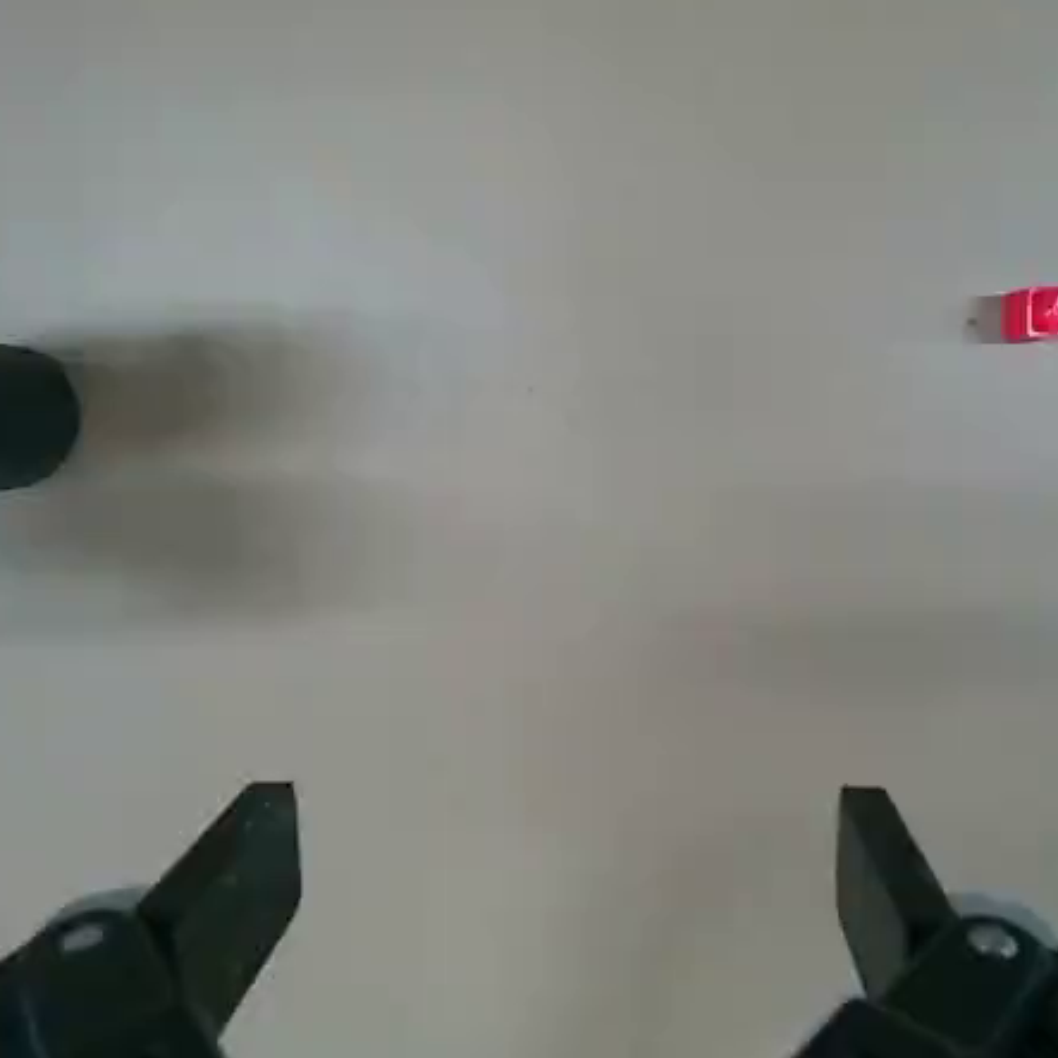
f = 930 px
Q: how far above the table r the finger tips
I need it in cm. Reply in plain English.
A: The drop is 47.8 centimetres.
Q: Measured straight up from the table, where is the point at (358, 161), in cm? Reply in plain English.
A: It's 0.0 centimetres up.
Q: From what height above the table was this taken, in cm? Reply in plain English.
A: It's 62.8 centimetres up.
